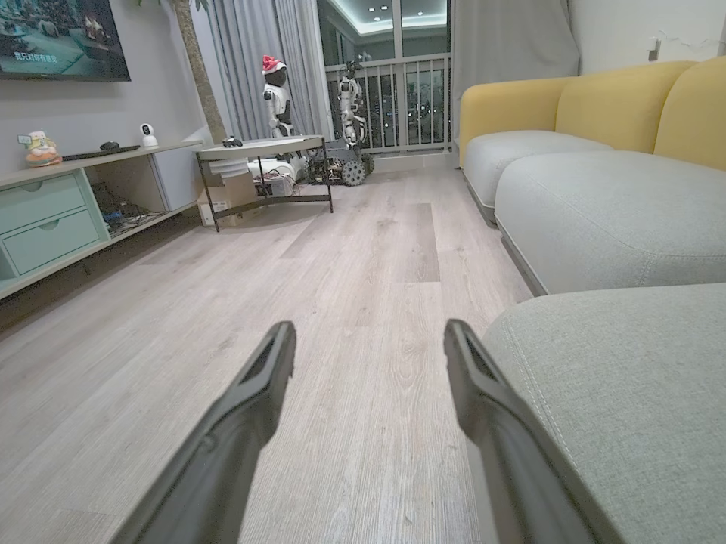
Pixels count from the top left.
**i need the depth for the spot at pixel <432, 455>
(Unit: feet)**
2

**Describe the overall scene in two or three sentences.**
This is a living room with a pale wood-look floor, a yellow and grey sofa on the right, and a low cabinet beneath a wall-mounted screen on the left. At the far end, robots stand near a round-topped table, in front of grey curtains and a window with a railing. Two dark gripper fingers reach in from the bottom of the view.

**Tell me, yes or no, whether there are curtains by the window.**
Yes, grey curtains.

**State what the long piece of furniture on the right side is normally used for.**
Sitting or lounging

**Looking from the camera, how much further away is the low round table @ <261, 146> than the spot at pixel <307, 478>? (Unit: feet)**
5

**Calculate the distance from the spot at pixel <446, 34> to the low round table @ <261, 146>. (Unit: feet)**
8

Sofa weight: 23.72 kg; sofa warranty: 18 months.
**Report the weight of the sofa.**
The sofa weighs 23.72 kg.

